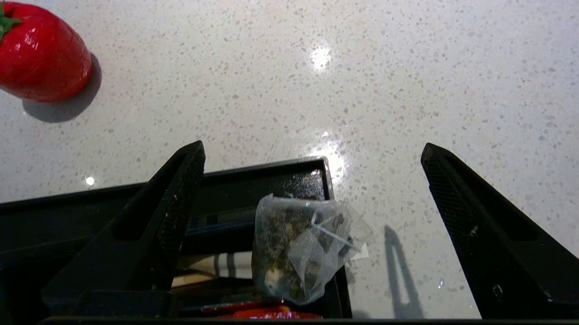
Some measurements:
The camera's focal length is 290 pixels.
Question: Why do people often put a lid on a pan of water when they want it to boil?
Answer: The lid keeps heat in, so the water boils sooner.

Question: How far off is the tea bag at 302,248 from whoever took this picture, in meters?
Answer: ~0.12 m

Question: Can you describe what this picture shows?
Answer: A gripper's two black jaws reach over a speckled pale countertop, where a clear bag with dark and light bits inside rests in a black tray near a shiny red, tomato-like object.

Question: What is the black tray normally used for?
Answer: Holding and organizing small items

